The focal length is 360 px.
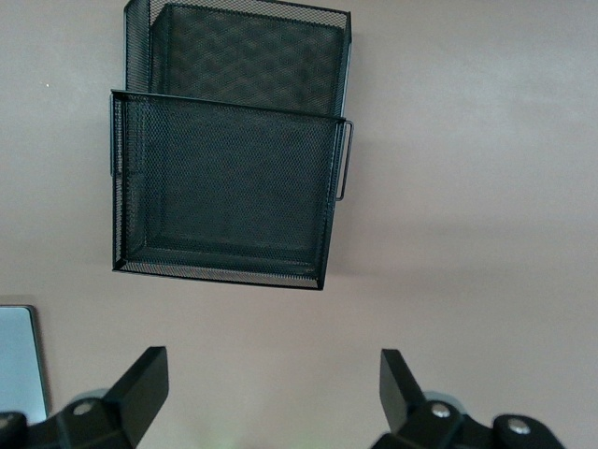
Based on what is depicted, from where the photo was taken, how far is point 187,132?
0.437m

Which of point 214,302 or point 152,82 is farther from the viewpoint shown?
point 214,302

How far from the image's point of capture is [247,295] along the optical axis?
23.13 inches

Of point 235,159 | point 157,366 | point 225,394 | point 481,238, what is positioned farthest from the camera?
point 225,394

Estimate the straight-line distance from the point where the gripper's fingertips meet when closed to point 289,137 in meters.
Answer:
0.307

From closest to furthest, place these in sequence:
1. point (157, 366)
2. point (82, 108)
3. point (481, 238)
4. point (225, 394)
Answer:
point (157, 366) → point (82, 108) → point (481, 238) → point (225, 394)

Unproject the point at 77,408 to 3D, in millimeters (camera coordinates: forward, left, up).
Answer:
(105, 66, -54)

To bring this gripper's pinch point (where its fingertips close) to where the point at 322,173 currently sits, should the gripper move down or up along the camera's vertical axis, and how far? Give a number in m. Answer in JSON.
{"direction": "up", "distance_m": 0.125}

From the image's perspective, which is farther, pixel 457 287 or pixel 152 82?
pixel 457 287

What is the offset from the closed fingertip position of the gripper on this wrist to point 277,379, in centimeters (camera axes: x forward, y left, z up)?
(46.0, 3.1, -20.6)

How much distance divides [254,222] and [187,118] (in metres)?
0.178

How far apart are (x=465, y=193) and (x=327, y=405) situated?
433 mm

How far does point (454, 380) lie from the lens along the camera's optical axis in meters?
0.636

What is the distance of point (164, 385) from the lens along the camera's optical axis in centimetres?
14.6

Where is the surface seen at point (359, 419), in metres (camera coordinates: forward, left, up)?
(0.648, -0.104, -0.349)

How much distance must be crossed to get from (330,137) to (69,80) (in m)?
0.385

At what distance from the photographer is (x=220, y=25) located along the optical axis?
19.56 inches

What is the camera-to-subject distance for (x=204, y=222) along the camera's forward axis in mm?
539

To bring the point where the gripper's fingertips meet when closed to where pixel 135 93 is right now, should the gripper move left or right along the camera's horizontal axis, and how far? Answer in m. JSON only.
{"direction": "left", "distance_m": 0.163}

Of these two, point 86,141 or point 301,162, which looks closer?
point 301,162

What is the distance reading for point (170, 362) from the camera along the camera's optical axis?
2.001 feet

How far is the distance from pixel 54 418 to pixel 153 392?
3.5 centimetres

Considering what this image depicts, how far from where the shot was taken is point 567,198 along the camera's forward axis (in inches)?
22.50

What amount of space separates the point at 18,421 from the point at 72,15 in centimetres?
56.4

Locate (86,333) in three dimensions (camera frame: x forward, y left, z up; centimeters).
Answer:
(59.2, 35.5, -17.7)

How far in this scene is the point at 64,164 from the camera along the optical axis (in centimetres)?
53.0

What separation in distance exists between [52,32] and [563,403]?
3.361 ft
